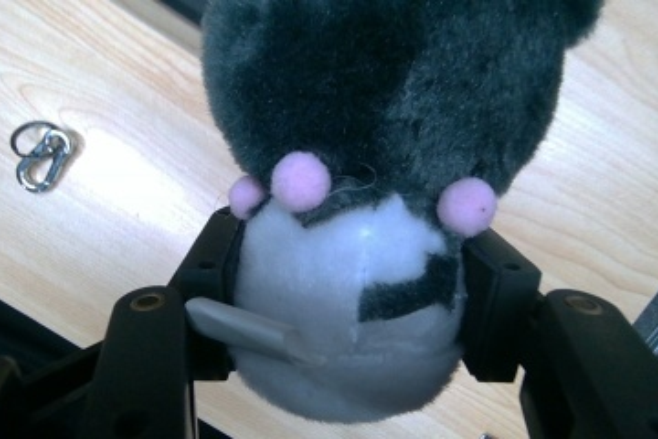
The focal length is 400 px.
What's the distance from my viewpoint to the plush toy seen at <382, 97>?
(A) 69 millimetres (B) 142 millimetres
(A)
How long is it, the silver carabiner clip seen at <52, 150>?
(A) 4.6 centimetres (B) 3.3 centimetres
(A)
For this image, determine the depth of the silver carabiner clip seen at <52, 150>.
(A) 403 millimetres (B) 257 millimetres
(B)
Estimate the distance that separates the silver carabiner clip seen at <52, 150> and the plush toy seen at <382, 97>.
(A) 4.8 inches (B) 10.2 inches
(B)
